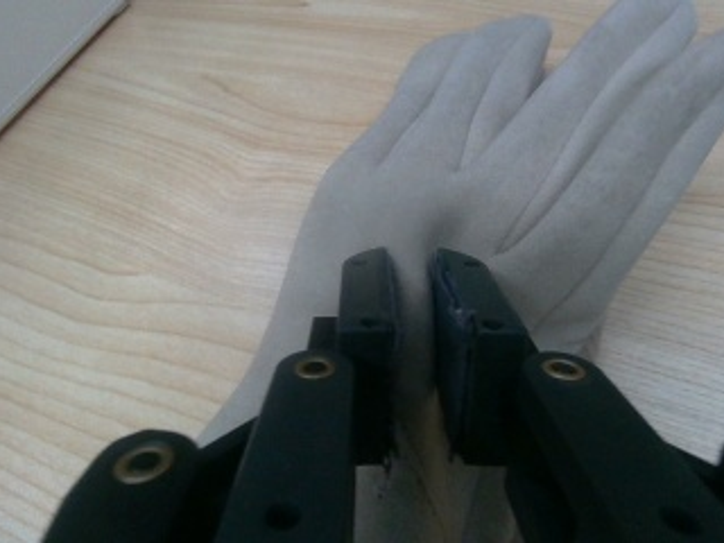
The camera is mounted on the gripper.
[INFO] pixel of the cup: Not in the image.
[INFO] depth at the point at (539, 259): 11 centimetres.
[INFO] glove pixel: (562, 145)
